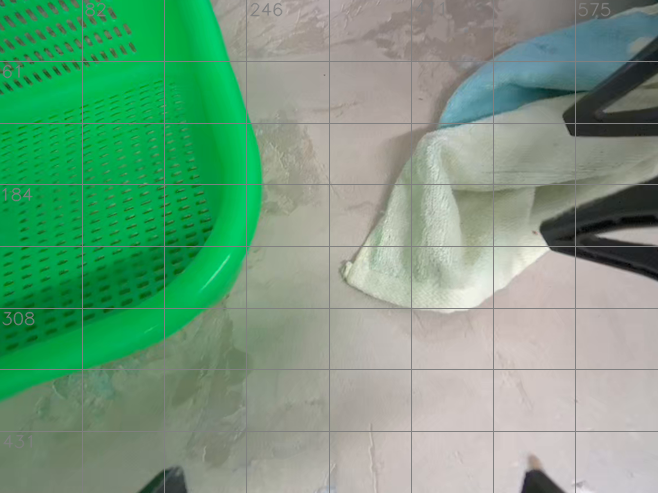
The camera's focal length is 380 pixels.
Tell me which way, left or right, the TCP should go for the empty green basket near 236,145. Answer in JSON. {"answer": "left"}
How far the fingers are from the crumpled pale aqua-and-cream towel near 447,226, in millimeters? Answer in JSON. {"answer_mm": 141}
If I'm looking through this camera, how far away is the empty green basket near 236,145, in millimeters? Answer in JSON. {"answer_mm": 160}
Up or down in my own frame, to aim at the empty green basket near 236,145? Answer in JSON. {"answer": "up"}
